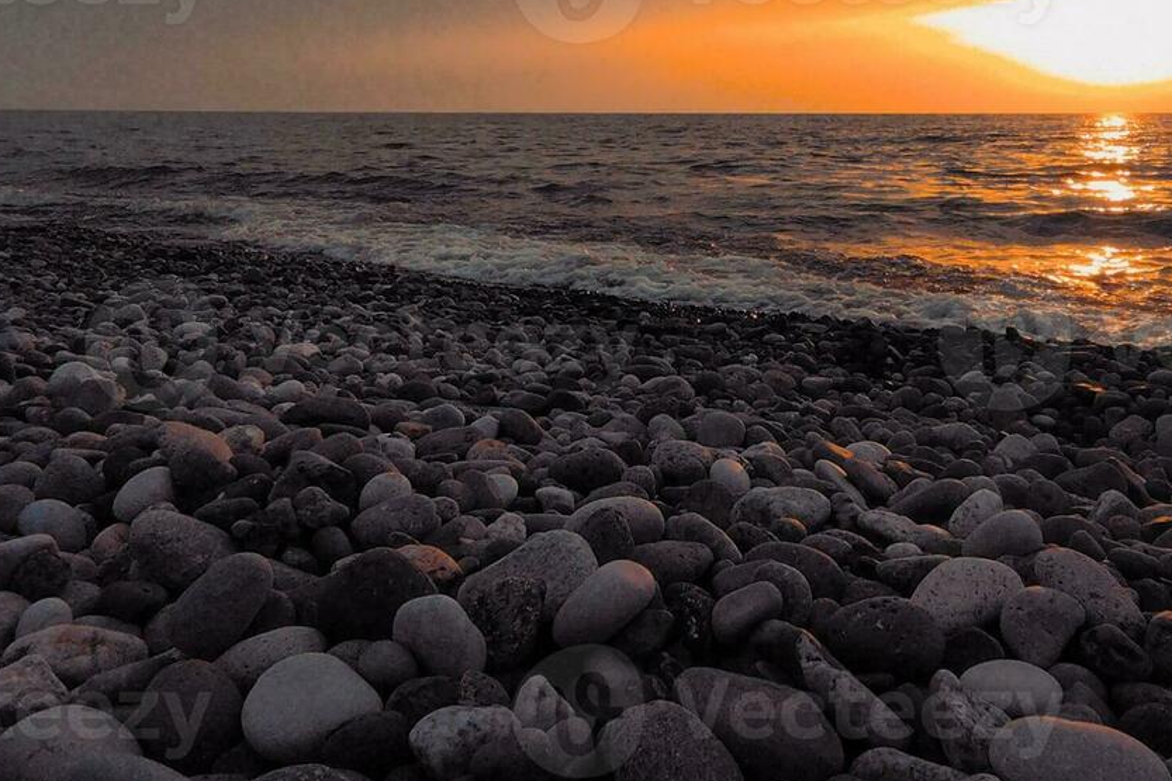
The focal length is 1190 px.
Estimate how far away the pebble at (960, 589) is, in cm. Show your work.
Edge pixels: (1004, 563), (943, 630)
True size ≈ 6.4 cm
Apparent size = √((1004 - 943)² + (630 - 563)²) = 91 px
Distance from the camera = focal length × true size / apparent size = 1190 × 6.4 / 91 = 83.7 cm
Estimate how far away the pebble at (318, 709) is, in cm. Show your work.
Edge pixels: (245, 741), (356, 670)
True size ≈ 7.6 cm
Apparent size = √((356 - 245)² + (741 - 670)²) = 132 px
Distance from the camera = focal length × true size / apparent size = 1190 × 7.6 / 132 = 68.5 cm
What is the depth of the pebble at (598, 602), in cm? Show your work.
Edge pixels: (558, 646), (645, 566)
True size ≈ 7.6 cm
Apparent size = √((645 - 558)² + (646 - 566)²) = 118 px
Distance from the camera = focal length × true size / apparent size = 1190 × 7.6 / 118 = 76.6 cm
